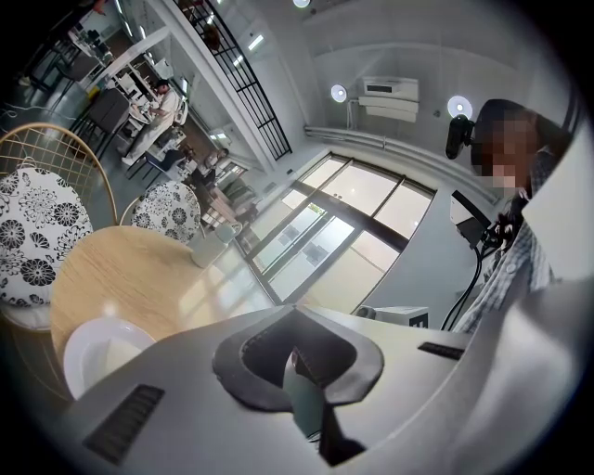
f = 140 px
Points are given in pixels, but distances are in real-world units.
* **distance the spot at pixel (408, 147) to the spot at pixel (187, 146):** 7.05 m
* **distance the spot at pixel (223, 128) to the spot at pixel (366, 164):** 4.70 m
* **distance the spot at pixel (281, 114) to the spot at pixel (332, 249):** 4.28 m
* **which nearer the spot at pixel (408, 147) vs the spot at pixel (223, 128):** The spot at pixel (408, 147)
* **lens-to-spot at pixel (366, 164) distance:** 3.50 m
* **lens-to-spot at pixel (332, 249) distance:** 2.80 m
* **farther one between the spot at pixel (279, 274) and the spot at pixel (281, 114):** The spot at pixel (281, 114)
